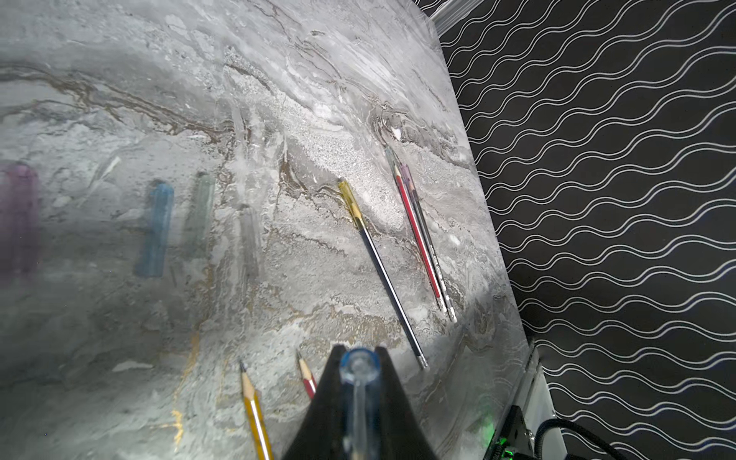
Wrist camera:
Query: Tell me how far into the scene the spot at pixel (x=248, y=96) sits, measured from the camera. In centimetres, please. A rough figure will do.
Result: Roughly 20 centimetres.
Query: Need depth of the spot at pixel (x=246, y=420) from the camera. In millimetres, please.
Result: Roughly 146 millimetres.
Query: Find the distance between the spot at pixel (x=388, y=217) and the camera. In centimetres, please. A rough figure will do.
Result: Roughly 29 centimetres.
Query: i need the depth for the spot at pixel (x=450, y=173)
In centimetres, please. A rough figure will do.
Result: Roughly 45 centimetres.
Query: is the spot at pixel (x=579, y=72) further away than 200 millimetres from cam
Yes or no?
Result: Yes.
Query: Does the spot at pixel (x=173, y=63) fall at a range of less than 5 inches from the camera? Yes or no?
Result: No.
